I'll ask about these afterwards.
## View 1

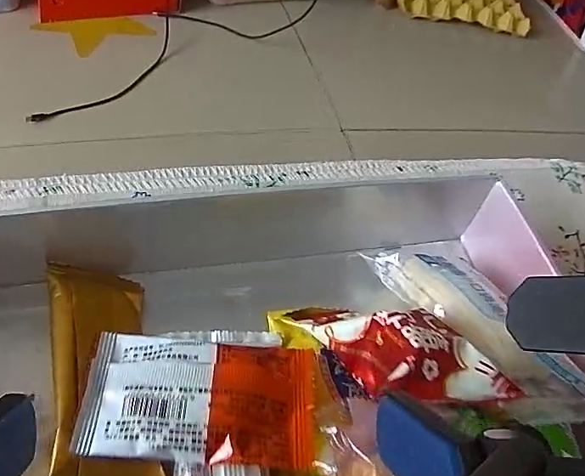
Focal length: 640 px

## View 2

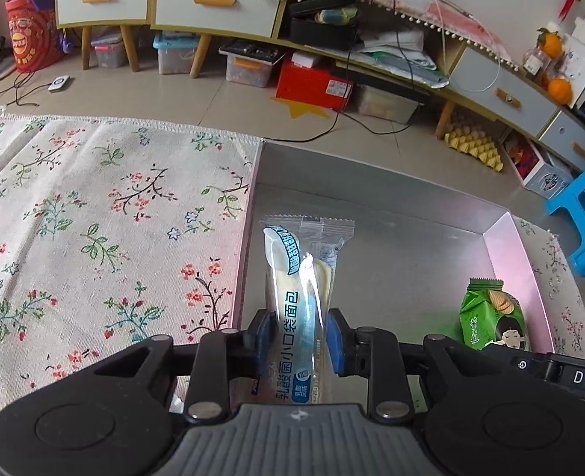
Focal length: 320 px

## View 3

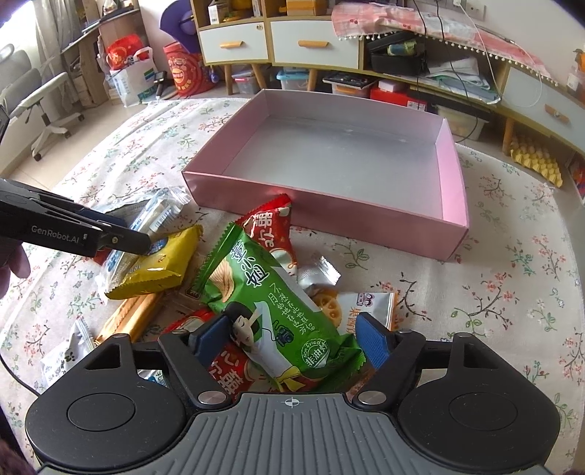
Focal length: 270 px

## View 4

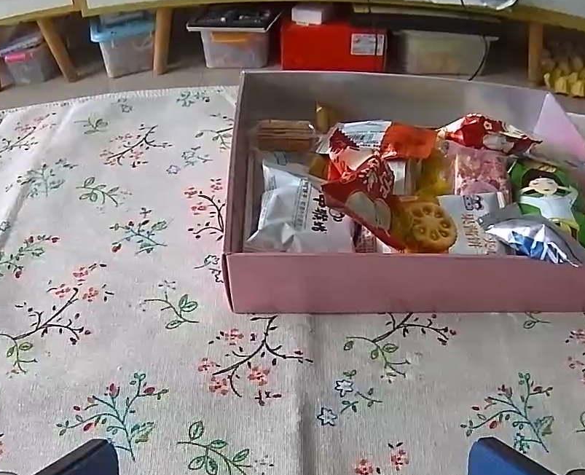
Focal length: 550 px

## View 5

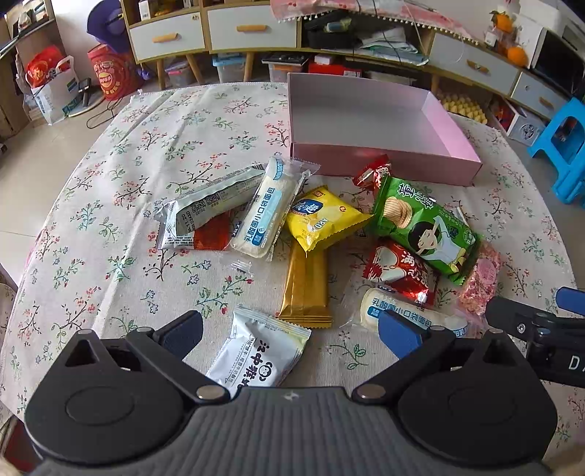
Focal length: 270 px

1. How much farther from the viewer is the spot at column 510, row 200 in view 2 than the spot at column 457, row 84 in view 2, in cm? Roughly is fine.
15 cm.
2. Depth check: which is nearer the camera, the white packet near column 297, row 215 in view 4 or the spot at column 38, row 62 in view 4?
The white packet near column 297, row 215 in view 4.
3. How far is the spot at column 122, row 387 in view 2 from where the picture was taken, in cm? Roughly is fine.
6 cm.
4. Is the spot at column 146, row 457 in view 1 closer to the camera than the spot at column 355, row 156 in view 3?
Yes.
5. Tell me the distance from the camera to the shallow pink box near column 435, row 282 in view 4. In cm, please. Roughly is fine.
27 cm.
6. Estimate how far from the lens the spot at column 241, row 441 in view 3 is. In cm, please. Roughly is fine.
4 cm.
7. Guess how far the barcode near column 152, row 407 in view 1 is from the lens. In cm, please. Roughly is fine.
19 cm.
